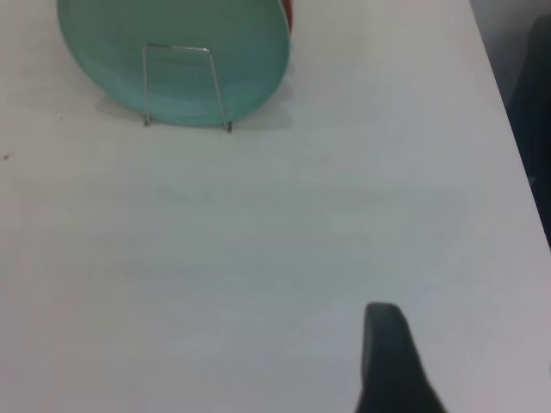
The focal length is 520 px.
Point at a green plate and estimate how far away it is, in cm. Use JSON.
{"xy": [244, 33], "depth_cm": 50.3}
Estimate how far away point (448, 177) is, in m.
0.528
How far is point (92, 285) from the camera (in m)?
0.450
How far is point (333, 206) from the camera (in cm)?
50.4
